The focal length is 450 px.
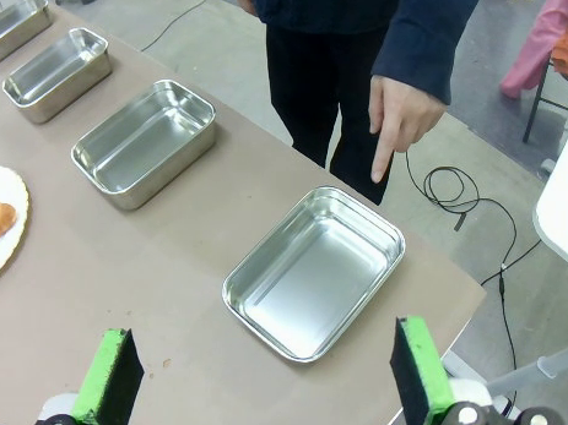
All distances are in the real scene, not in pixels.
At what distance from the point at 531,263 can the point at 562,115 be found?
836 mm

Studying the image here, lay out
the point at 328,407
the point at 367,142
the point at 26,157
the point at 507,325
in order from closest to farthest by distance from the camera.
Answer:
the point at 328,407
the point at 26,157
the point at 367,142
the point at 507,325

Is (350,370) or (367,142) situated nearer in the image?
(350,370)

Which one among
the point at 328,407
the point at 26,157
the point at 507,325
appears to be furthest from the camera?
the point at 507,325

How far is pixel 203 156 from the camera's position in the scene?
1.983 feet

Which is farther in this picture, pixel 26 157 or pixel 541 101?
pixel 541 101

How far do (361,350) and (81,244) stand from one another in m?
0.37

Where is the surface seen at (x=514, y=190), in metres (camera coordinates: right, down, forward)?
(0.933, -0.101, 1.649)

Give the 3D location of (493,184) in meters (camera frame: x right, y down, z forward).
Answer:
(0.845, -0.123, 1.670)

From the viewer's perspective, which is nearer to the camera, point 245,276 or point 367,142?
point 245,276

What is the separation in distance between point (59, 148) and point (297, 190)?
14.55 inches

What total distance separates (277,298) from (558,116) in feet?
6.36

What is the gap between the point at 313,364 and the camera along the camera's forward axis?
45.4 cm

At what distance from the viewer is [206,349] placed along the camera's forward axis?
467 millimetres

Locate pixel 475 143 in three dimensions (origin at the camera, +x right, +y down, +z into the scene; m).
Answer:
(0.816, -0.299, 1.780)

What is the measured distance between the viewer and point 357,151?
1029 mm

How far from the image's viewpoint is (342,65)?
32.69 inches

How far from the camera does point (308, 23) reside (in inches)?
28.11

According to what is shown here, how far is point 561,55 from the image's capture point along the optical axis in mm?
1441

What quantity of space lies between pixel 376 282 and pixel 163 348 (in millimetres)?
247

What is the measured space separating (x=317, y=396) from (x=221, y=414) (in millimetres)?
101

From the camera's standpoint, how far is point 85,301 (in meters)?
0.50

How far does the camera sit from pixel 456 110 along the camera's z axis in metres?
1.88
